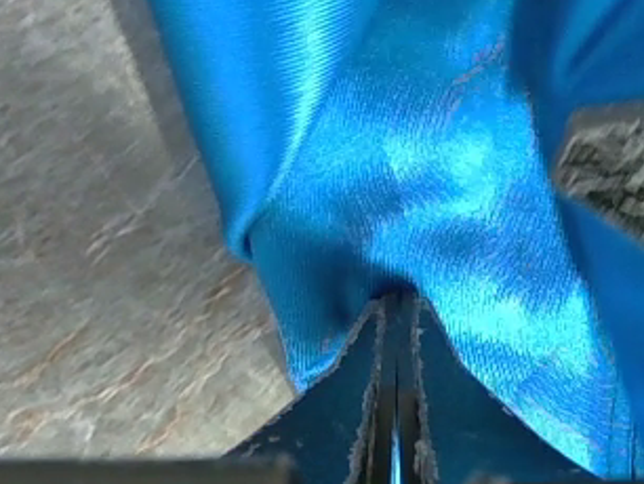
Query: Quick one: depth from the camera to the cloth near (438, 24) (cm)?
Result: 13.1 cm
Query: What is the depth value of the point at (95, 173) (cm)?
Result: 12.5 cm
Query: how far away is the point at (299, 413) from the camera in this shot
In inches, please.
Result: 3.8 in
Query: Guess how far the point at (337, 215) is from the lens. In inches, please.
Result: 5.4 in
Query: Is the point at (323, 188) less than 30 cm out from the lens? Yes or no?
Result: yes
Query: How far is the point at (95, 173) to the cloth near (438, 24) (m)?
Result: 0.058 m
